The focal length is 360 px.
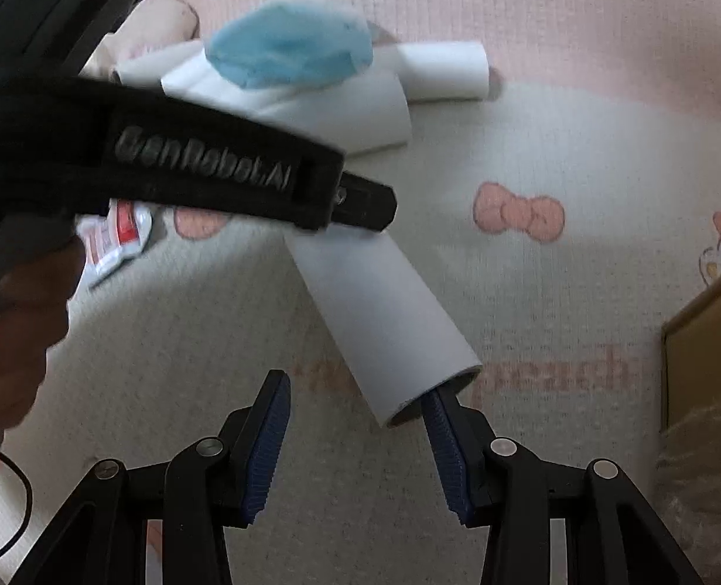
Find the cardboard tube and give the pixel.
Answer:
[388, 322]

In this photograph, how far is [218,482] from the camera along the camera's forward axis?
0.07 m

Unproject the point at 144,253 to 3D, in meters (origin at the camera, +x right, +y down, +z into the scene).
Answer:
(-0.151, -0.027, 0.218)

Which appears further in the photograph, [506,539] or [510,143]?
[510,143]

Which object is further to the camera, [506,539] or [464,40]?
[464,40]

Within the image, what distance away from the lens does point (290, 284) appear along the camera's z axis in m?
0.19

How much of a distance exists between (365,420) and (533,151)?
0.19 m

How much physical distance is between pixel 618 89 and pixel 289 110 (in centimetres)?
29.9

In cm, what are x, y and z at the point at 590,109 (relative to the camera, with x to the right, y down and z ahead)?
(18.6, -14.4, 21.6)

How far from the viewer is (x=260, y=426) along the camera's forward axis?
0.09m

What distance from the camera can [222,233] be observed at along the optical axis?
0.21m

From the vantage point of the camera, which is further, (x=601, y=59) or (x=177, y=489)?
(x=601, y=59)

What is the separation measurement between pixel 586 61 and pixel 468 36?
0.12m

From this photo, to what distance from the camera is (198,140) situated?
72mm

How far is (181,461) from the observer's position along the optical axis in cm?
7.1

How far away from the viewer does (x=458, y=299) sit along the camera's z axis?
16.8 centimetres

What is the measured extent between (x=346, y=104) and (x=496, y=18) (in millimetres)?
188

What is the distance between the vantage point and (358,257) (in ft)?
0.47
